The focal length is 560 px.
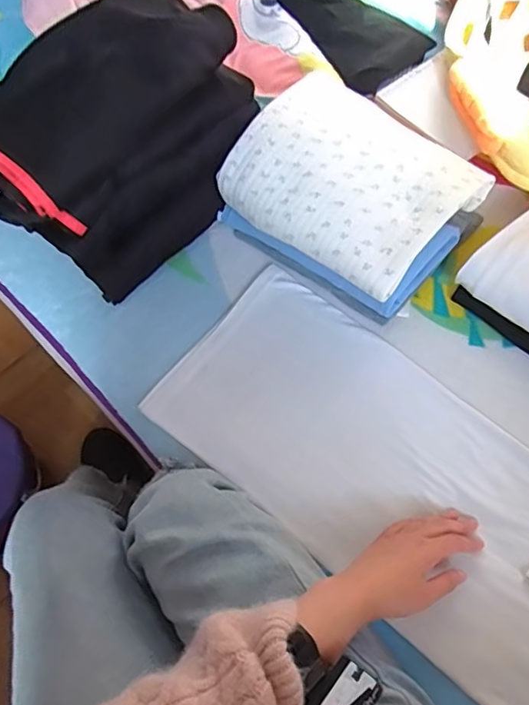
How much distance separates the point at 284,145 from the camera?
651 mm

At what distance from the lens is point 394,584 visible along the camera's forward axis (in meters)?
0.452

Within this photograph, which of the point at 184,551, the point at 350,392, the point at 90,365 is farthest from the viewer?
the point at 90,365

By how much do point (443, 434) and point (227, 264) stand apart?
34.3 centimetres

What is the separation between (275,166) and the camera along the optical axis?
0.647 metres

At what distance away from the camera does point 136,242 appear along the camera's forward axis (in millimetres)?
683

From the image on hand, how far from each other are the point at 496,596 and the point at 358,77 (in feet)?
2.321

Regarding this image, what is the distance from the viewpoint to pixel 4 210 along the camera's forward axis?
71.2 centimetres

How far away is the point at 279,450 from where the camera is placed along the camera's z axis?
1.996 ft

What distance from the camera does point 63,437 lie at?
1113mm

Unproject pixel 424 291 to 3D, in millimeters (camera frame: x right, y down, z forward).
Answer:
(194, -72, 678)

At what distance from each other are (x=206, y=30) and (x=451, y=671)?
684 millimetres

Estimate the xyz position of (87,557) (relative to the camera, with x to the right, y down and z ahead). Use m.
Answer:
(-0.165, 0.191, 0.508)

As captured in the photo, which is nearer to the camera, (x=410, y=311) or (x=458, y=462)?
(x=458, y=462)

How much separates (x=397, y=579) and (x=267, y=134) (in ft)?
1.626

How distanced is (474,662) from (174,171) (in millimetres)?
600

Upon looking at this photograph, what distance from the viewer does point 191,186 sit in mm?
691

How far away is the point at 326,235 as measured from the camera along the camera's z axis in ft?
2.005

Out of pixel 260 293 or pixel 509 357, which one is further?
pixel 260 293

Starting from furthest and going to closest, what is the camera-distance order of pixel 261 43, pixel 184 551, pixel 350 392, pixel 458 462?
pixel 261 43 > pixel 350 392 > pixel 458 462 > pixel 184 551

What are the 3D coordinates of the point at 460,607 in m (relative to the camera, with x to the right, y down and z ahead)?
(0.187, 0.243, 0.500)

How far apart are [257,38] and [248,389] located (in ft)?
1.819
